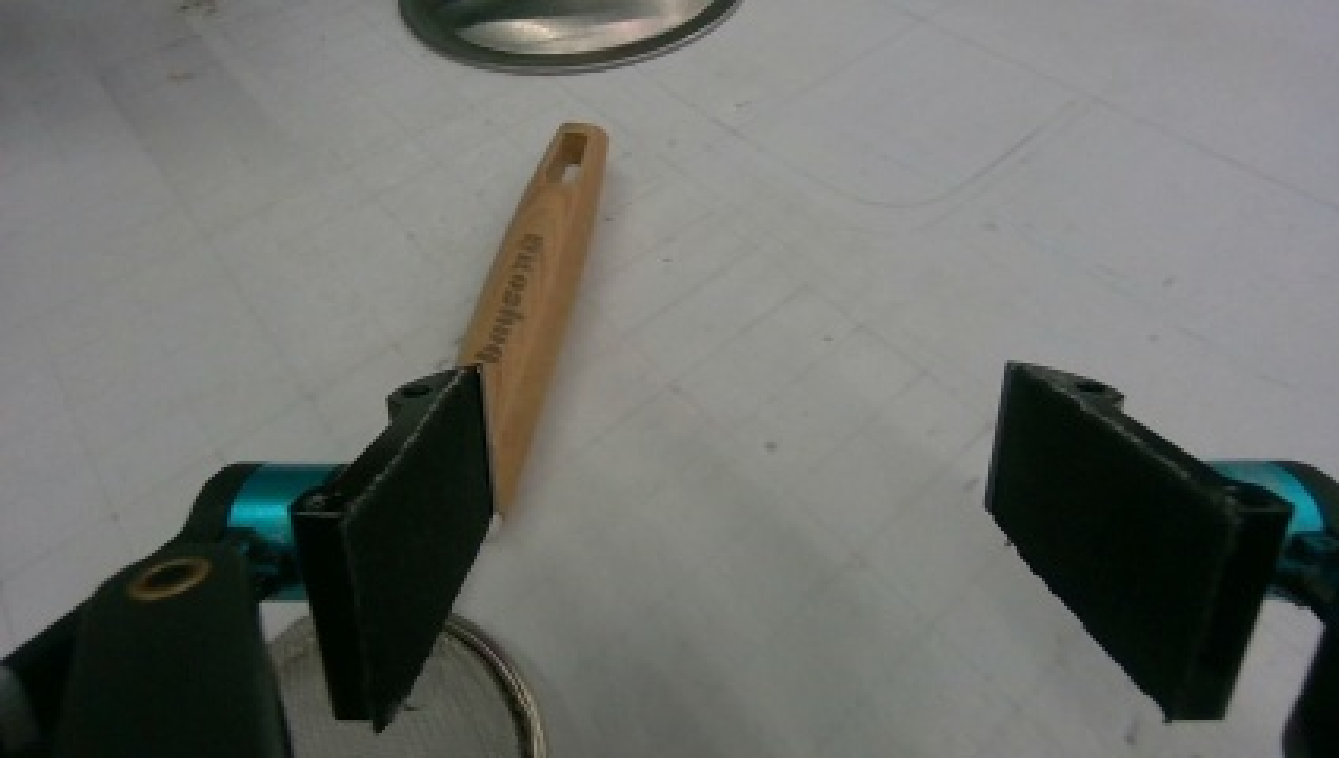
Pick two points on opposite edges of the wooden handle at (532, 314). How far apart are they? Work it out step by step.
Actual span ≈ 2.0 cm
Edges: (482, 300), (564, 324)
Span in the image = √((564 − 482)² + (324 − 300)²) = 85 px
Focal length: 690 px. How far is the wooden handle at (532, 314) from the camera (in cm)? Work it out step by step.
Depth = focal length × actual span ÷ span in the image = 690 × 2.0 ÷ 85 = 16.2 cm
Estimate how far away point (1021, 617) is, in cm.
13.1
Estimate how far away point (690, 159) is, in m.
0.216
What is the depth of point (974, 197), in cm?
19.9
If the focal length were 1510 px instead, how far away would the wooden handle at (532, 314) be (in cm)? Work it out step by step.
Depth = focal length × actual span ÷ span in the image = 1510 × 2.0 ÷ 85 = 35.5 cm
